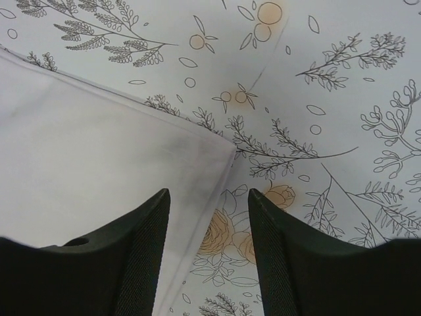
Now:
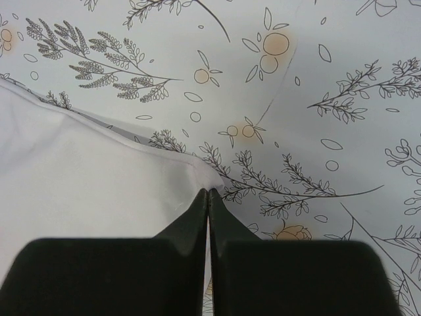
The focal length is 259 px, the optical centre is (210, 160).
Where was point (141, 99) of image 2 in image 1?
[134, 63]
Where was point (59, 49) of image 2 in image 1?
[42, 6]
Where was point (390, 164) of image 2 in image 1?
[364, 128]
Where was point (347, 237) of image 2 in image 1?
[325, 194]
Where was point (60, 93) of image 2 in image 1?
[44, 55]
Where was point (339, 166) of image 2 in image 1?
[322, 130]
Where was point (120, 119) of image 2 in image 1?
[112, 83]
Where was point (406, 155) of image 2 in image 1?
[378, 120]
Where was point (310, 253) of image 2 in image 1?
on the gripper
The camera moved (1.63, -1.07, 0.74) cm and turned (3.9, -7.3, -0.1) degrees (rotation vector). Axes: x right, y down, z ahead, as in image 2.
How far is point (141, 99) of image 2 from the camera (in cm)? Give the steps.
Same point in image 1: (134, 63)
Lens distortion: small
Without the rotation = (134, 63) rotated by (-3.9, 7.3, 0.1) degrees = (170, 85)
Disparity in x = 170 − 141 = 29 px
Pixels from centre = 170 − 210 = -40 px
Depth = (focal length × move right − pixels from centre × move ahead) ÷ disparity = (259 × 1.63 − (-40) × 0.74) ÷ 29 = (422.17 − (-29.6)) ÷ 29 = 451.77 ÷ 29 = 15.6 cm
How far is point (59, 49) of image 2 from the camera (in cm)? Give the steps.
Same point in image 1: (42, 6)
Lens distortion: small
Without the rotation = (42, 6) rotated by (-3.9, 7.3, 0.1) degrees = (91, 38)
Disparity in x = 91 − 59 = 32 px
Pixels from centre = 91 − 210 = -119 px
Depth = (focal length × move right − pixels from centre × move ahead) ÷ disparity = (259 × 1.63 − (-119) × 0.74) ÷ 32 = (422.17 − (-88.06)) ÷ 32 = 510.23 ÷ 32 = 15.9 cm
